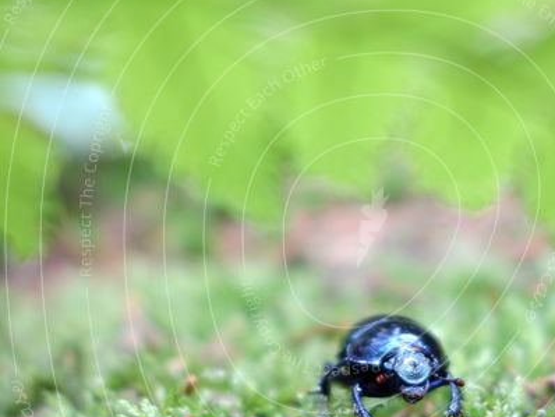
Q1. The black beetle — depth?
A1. 113 mm

